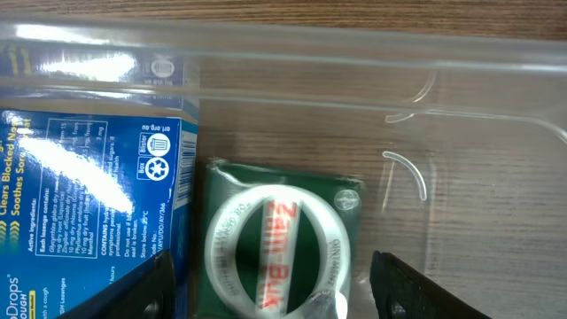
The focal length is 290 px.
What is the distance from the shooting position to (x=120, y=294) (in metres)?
0.06

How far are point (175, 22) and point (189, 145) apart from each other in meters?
0.07

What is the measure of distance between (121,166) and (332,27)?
0.12m

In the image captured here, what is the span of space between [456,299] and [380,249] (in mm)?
86

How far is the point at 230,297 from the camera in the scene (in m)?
0.11

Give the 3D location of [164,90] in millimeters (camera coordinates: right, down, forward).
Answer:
(-60, -35, 148)

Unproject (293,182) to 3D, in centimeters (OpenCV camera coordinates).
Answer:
(0.5, 1.0, 11.6)

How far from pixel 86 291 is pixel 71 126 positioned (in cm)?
6.6

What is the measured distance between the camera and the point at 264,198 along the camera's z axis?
0.11 m

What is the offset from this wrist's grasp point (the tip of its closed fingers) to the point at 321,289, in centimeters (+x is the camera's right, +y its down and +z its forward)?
(1.6, 1.7, 1.8)

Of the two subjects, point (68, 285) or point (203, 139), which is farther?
point (203, 139)

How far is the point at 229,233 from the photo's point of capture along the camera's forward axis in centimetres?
11.4

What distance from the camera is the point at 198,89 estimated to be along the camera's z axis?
0.15m

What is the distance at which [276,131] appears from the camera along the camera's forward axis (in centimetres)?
14.6

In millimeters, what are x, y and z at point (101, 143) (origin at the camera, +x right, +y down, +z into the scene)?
(-71, -6, 113)

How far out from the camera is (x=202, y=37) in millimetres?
147

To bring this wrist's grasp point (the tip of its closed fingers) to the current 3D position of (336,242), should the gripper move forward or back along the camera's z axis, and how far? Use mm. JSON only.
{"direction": "forward", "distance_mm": 20}

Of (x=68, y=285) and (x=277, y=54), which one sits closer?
(x=68, y=285)

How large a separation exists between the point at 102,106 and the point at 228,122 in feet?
0.22

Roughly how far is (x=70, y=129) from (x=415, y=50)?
162 mm

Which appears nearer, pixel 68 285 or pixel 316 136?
pixel 68 285

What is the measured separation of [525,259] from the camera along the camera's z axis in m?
0.14

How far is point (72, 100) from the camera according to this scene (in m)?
0.15

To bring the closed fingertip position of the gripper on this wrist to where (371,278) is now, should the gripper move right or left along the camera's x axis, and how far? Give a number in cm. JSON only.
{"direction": "right", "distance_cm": 3.1}

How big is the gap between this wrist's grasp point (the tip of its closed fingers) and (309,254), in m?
0.02
